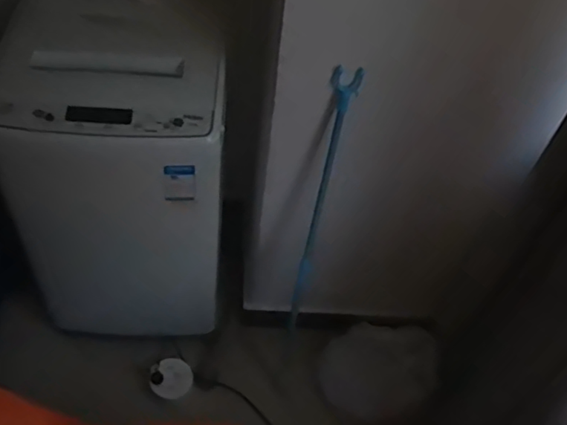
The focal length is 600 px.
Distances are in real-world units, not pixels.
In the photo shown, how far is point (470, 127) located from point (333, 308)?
2.034 feet

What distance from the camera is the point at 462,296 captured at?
141.1 cm

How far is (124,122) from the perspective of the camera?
1196 mm

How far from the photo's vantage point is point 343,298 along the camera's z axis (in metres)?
1.567

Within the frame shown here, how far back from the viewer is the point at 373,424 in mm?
1595

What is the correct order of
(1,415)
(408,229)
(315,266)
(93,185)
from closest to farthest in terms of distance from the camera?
(1,415), (93,185), (408,229), (315,266)

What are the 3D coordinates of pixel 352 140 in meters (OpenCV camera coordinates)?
(0.147, -0.154, 1.281)

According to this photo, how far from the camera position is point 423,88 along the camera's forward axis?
4.005 ft

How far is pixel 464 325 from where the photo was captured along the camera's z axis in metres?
1.468

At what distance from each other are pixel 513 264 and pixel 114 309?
1.011m

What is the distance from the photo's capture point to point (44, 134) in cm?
115.9

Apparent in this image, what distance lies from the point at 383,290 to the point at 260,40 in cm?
74.3

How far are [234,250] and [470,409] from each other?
94.0 centimetres

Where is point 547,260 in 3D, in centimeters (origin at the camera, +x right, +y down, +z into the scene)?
(53.3, 9.7, 122.7)

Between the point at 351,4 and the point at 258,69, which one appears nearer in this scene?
the point at 351,4

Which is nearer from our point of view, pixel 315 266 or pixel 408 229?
pixel 408 229

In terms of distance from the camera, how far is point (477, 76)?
1202 mm

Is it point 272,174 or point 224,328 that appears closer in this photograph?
point 272,174

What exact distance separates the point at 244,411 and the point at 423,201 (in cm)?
81.7

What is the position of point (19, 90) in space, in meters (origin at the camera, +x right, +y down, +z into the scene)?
(-0.533, -0.247, 1.185)

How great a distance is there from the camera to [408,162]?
1308 millimetres

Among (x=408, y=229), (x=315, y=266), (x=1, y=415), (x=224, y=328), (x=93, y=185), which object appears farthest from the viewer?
(x=224, y=328)

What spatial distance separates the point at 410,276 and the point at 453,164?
30.2cm
